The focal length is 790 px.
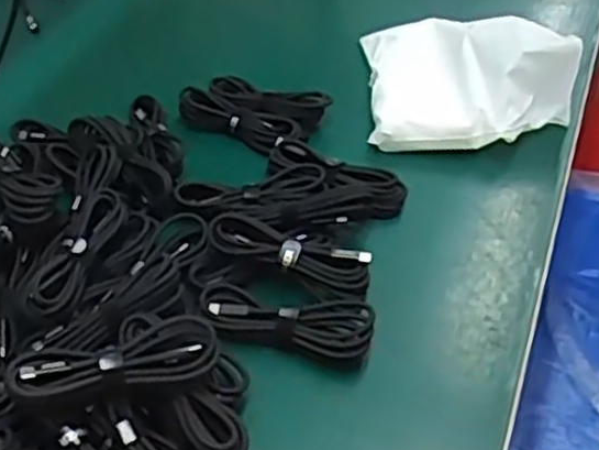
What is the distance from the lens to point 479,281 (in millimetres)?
556

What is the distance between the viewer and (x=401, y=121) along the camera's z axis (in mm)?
650

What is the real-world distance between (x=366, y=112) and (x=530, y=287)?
0.228m

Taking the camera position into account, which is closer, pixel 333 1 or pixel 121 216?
pixel 121 216

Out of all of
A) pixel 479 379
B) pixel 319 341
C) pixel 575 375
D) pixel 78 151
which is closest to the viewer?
pixel 319 341

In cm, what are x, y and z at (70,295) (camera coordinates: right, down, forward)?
(-14.6, 4.5, 49.8)

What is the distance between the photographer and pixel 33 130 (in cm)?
64.3

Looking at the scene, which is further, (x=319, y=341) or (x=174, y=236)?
(x=174, y=236)

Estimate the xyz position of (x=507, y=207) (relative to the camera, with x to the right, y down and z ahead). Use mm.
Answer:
(159, -14, 618)

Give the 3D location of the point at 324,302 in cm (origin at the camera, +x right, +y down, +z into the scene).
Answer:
(1.6, 5.0, 52.2)

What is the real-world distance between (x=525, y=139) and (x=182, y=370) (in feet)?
1.246

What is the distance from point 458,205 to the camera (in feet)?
2.041

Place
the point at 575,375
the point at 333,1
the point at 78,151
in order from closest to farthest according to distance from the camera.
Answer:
the point at 78,151 < the point at 333,1 < the point at 575,375

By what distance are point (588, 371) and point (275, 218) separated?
104.8 centimetres

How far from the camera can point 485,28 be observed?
2.293 feet

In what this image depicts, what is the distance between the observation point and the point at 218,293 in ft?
1.695

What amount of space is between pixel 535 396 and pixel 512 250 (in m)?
0.899

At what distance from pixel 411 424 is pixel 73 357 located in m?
0.263

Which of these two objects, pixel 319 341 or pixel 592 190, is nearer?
pixel 319 341

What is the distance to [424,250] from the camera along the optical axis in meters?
0.579

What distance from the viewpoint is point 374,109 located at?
0.676 metres

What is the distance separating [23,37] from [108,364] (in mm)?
512

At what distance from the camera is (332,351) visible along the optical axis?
49.6cm
